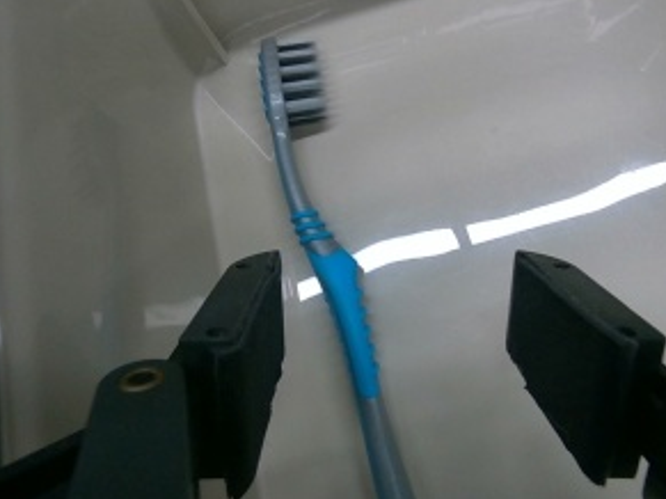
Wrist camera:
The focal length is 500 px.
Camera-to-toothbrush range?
5.3 in
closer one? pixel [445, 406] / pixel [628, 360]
pixel [628, 360]
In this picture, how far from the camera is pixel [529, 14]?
5.8 in
